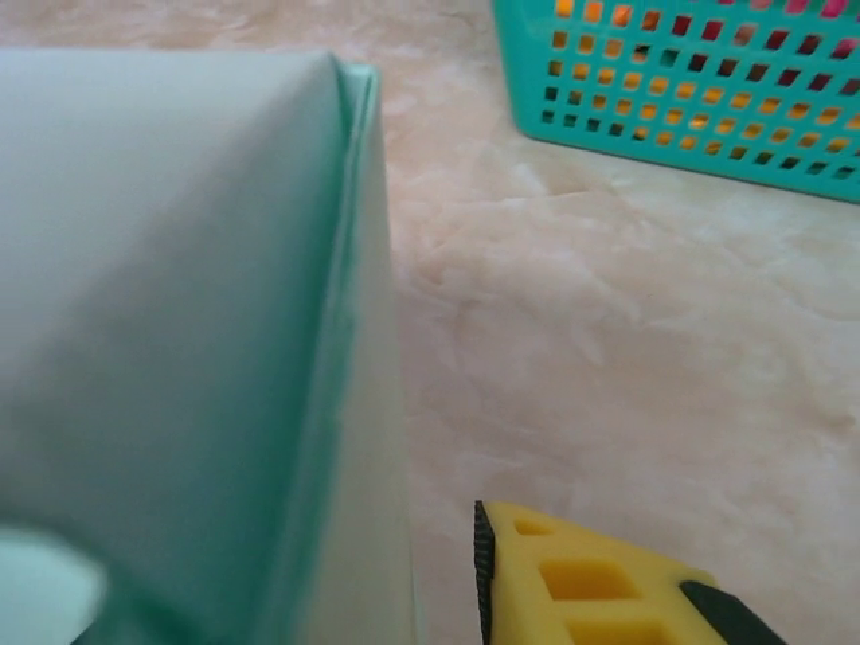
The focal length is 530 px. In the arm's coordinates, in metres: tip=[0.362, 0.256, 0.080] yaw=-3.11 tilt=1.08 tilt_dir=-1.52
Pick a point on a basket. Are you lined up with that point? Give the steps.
Basket: at (698, 81)
Spot straight below the gripper: (437, 598)
Error right in the image ≈ 0.103 m
Error up in the image ≈ 0.172 m
Image right, in the arm's axes = (cos(yaw), sin(yaw)) = (cos(-3.11), sin(-3.11)) = (-1.000, -0.032)
Image up, in the arm's axes = (-sin(yaw), cos(yaw)) = (0.032, -1.000)
Move = error right × image right + error up × image up = 0.103 × (-1.000, -0.032) + 0.172 × (0.032, -1.000) = (-0.097, -0.175) m
Target = tip + move = (0.362, 0.256) + (-0.097, -0.175) = (0.265, 0.081) m
Distance to move = √((-0.097)² + (-0.175)²) = 0.200 m
Lined up (within 0.02 m)? 0.200 ≥ 0.02, so no
